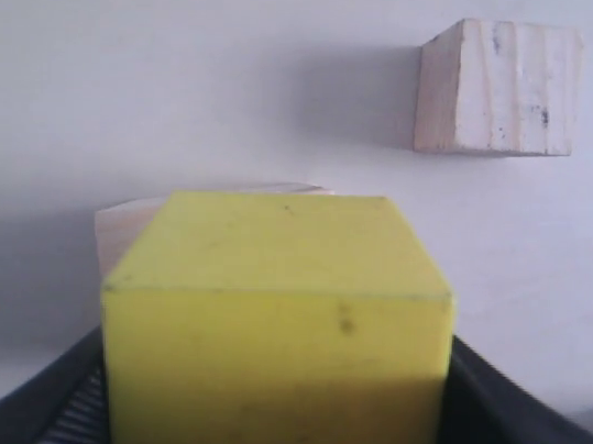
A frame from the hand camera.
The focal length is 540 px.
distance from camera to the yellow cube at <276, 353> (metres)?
Roughly 0.080 m.
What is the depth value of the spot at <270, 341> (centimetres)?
About 8.0 cm.
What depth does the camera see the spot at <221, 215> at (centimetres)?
That's 11.0 cm.
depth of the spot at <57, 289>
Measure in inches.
Roughly 9.9 in.
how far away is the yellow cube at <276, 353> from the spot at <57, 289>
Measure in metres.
Straight line: 0.204 m.
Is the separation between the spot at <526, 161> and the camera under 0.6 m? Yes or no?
Yes
